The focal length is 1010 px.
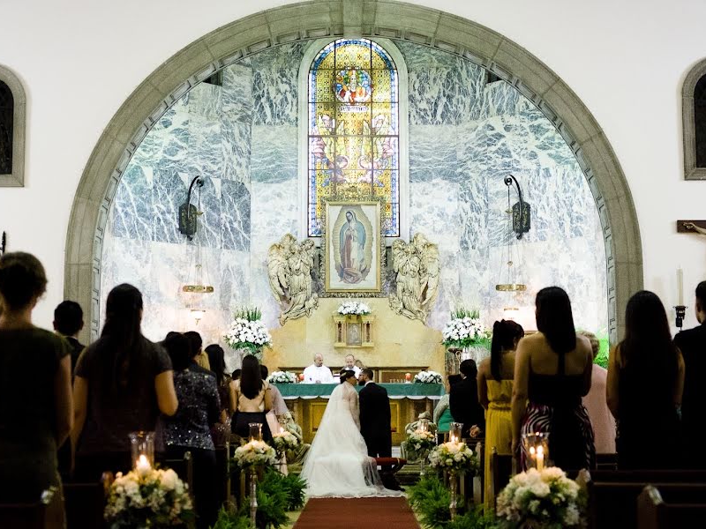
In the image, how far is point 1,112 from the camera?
37.8ft

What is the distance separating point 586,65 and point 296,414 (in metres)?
7.90

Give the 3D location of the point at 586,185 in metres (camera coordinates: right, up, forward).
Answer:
(4.10, 1.39, 17.74)

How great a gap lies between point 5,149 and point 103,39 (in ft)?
5.54

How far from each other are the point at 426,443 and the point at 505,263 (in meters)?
9.11

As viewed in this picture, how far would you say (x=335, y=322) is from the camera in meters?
19.7

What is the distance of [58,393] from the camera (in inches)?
153

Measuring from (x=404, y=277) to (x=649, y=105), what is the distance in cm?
917

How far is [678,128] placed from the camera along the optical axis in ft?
37.3

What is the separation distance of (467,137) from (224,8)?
31.2 ft

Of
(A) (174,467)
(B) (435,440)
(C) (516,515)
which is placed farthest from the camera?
(B) (435,440)

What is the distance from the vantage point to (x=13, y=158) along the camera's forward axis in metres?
11.3

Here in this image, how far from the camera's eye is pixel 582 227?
17861 millimetres

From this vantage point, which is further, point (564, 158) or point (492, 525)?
point (564, 158)

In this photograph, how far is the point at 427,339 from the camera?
19.6 metres

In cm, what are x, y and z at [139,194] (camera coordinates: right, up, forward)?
(-384, 126, 1810)

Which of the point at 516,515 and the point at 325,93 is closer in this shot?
the point at 516,515

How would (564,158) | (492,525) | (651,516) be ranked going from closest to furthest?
1. (651,516)
2. (492,525)
3. (564,158)

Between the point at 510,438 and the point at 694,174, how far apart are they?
5.43 metres

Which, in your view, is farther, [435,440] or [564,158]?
[564,158]

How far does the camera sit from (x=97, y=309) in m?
11.5

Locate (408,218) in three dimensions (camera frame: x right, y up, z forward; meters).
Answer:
(1.12, 0.94, 20.54)

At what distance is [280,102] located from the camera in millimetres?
20848
